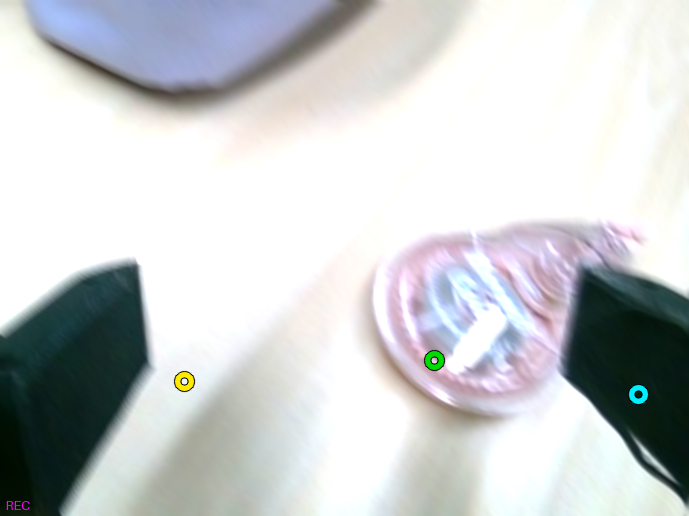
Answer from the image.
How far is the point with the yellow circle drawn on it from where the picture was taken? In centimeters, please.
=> 11.9 cm.
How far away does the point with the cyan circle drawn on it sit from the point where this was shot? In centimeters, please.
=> 8.0 cm.
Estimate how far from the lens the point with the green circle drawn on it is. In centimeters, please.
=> 12.7 cm.
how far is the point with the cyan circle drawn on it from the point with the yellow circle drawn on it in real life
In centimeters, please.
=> 9.9 cm.
